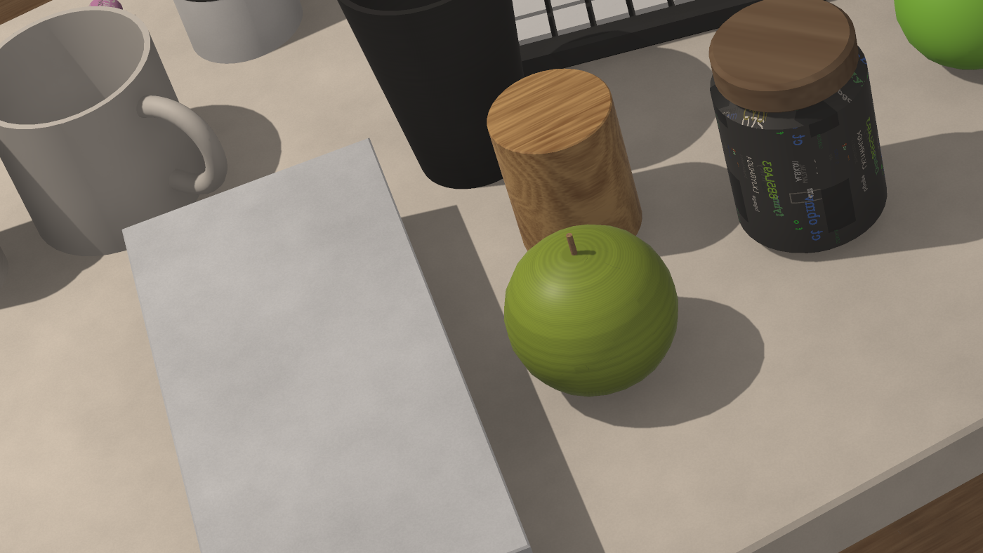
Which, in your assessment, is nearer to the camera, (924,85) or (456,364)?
(456,364)

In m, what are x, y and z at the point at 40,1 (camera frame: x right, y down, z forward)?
(-0.488, -0.298, 2.490)

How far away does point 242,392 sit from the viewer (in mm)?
921

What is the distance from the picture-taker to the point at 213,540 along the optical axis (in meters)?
0.87

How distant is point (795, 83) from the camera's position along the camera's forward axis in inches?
35.68

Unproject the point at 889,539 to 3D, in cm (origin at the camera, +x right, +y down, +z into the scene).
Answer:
(29.6, 19.5, 170.9)

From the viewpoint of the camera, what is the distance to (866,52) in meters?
1.06

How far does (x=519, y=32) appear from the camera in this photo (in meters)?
1.10

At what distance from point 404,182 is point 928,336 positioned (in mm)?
268

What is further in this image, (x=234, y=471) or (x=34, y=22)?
(x=34, y=22)

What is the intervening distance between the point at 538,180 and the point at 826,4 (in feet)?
0.46

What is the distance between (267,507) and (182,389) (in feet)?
0.27

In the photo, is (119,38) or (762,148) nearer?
(762,148)

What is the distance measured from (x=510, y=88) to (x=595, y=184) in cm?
5.8

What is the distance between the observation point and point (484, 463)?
86.3cm

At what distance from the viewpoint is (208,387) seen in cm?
92.8

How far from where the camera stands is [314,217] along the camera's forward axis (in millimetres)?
987

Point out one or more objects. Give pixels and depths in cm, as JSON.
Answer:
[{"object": "jar", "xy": [797, 125], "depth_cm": 91.7}]
